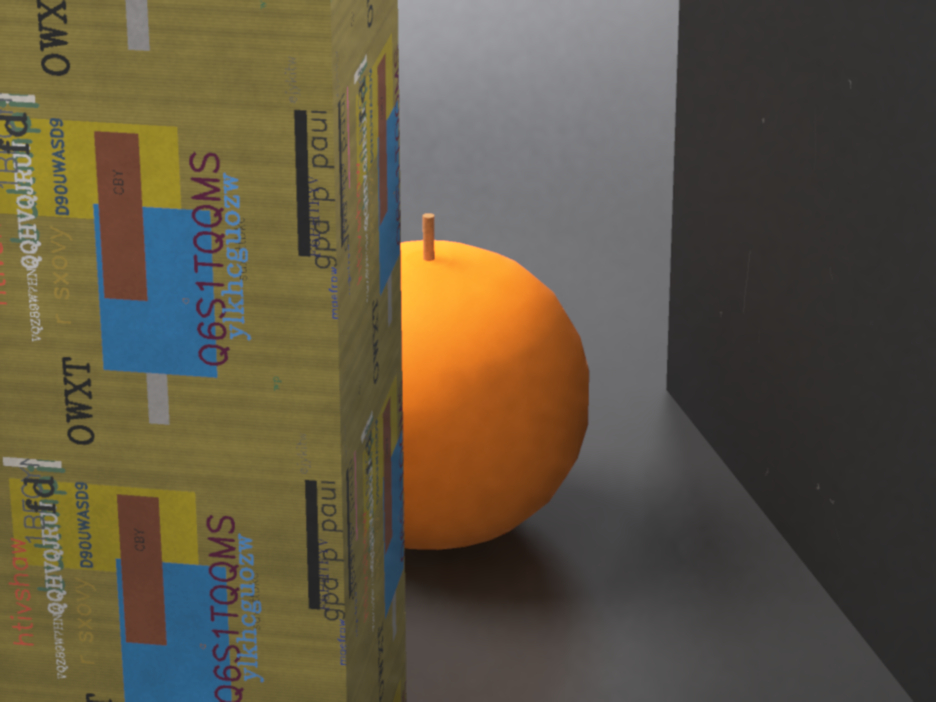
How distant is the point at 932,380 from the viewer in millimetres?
533

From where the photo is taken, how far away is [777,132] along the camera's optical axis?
0.60 metres

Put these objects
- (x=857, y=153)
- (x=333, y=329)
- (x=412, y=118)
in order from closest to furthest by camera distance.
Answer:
1. (x=333, y=329)
2. (x=857, y=153)
3. (x=412, y=118)

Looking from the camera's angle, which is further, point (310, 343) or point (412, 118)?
point (412, 118)

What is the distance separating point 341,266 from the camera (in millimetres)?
459

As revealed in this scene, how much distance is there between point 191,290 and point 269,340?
0.051ft

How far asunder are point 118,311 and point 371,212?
0.161 feet

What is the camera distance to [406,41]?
929 millimetres

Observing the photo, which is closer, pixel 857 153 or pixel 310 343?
pixel 310 343

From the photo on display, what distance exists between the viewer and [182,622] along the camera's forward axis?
1.606ft

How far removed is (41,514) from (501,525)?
0.14m

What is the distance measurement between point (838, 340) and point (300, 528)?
0.489ft

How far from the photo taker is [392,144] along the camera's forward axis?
499mm

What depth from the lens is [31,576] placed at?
49.0cm

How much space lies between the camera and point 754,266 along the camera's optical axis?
619mm

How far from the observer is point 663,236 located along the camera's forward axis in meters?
0.78

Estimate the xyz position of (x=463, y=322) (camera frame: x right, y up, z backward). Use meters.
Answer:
(-0.001, 0.006, -0.584)

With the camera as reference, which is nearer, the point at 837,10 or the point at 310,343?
the point at 310,343

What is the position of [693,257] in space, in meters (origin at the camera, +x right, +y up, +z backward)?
(0.054, 0.022, -0.658)

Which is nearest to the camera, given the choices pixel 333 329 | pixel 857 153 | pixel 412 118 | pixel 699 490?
pixel 333 329

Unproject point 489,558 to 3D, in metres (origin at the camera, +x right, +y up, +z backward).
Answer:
(0.005, -0.046, -0.614)

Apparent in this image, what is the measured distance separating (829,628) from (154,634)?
6.43 inches

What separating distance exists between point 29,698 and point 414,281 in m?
0.14
